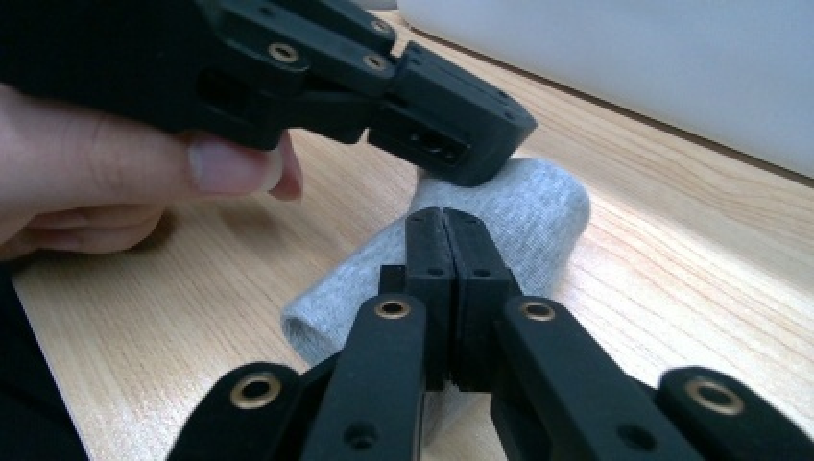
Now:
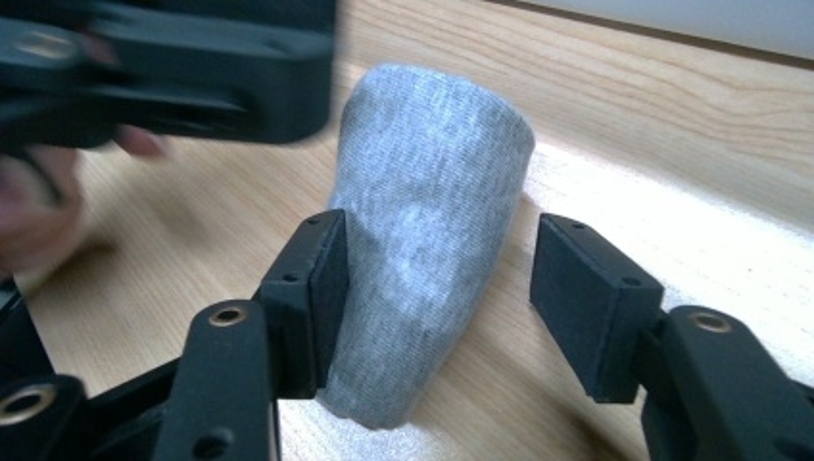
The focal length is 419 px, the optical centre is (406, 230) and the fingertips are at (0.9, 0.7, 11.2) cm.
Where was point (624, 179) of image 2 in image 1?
[647, 224]
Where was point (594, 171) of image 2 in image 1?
[621, 214]
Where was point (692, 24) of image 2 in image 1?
[695, 124]
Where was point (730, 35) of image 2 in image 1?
[722, 138]
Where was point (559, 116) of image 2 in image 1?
[591, 170]
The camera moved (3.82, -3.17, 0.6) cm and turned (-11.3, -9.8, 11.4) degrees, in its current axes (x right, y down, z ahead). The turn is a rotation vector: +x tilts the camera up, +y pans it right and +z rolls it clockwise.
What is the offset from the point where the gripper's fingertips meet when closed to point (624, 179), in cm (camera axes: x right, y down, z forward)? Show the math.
Same point in image 1: (647, 224)
Lens distortion: small
With the camera's turn undone = (647, 224) rotated by (11.3, 9.8, -11.4) degrees = (749, 70)
Shift in x = 749 - 624 = 125 px
Pixels from centre = 749 - 406 = 343 px
Depth = (focal length * move right - pixels from centre * move ahead) / shift = (419 * 3.82 - 343 * 0.6) / 125 = (1600.58 - 205.8) / 125 = 1394.78 / 125 = 11.2 cm
Right of the camera = (x - centre x) * depth / focal length = (624 - 406) * 11.2 / 419 = 5.8 cm
Down from the camera = (y - centre y) * depth / focal length = (179 - 230) * 11.2 / 419 = -1.4 cm
Offset = (right, down, depth) - fingertips = (5.8, -1.4, 11.2) - (0.9, 0.7, 11.2) = (4.9, -2.1, 0.0) cm
If I closed now, would that point be between the fingertips? no
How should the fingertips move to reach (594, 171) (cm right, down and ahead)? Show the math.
Same point in image 1: (621, 214)
Lens distortion: small
With the camera's turn undone = (621, 214) rotated by (11.3, 9.8, -11.4) degrees = (715, 65)
Shift in x = 715 - 594 = 121 px
Pixels from centre = 715 - 406 = 309 px
Depth = (focal length * move right - pixels from centre * move ahead) / shift = (419 * 3.82 - 309 * 0.6) / 121 = (1600.58 - 185.4) / 121 = 1415.18 / 121 = 11.7 cm
Right of the camera = (x - centre x) * depth / focal length = (594 - 406) * 11.7 / 419 = 5.2 cm
Down from the camera = (y - centre y) * depth / focal length = (171 - 230) * 11.7 / 419 = -1.6 cm
Offset = (right, down, depth) - fingertips = (5.2, -1.6, 11.7) - (0.9, 0.7, 11.2) = (4.3, -2.3, 0.5) cm
If I closed now, would that point be between the fingertips? no
